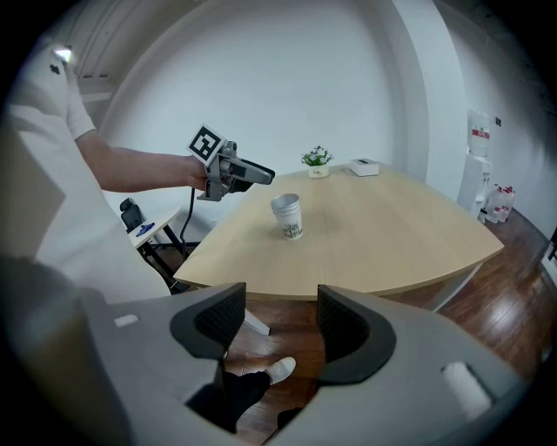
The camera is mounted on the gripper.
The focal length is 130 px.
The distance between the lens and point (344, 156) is 35 inches.
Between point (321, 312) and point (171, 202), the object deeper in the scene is point (171, 202).
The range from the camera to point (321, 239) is 13 inches.
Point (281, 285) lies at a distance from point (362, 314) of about 9 inches.
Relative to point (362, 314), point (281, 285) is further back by 8 inches.
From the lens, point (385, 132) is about 28 inches away.
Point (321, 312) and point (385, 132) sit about 49 inches from each other.
